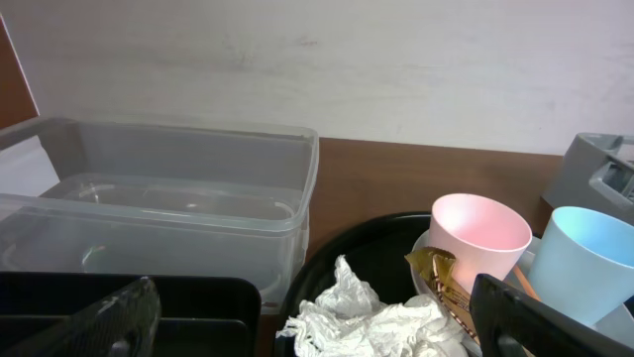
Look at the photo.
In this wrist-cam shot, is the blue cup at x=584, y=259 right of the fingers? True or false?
True
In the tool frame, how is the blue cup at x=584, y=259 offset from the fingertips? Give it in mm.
Right: 211 millimetres; down: 94 millimetres; forward: 127 millimetres
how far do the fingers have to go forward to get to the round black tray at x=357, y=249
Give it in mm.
Around 210 millimetres
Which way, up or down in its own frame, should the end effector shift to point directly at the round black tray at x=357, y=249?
Down
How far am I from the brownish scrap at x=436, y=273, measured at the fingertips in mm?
Around 189 millimetres
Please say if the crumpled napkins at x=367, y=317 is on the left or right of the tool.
Right
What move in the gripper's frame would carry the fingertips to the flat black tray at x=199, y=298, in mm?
Left: 96 millimetres; down: 132 millimetres; forward: 122 millimetres
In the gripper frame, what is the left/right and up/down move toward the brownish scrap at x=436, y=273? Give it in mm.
Right: 95 millimetres; down: 106 millimetres
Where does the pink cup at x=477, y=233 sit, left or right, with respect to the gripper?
Right
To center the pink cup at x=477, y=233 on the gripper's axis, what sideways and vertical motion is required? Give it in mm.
Right: 159 millimetres; down: 115 millimetres
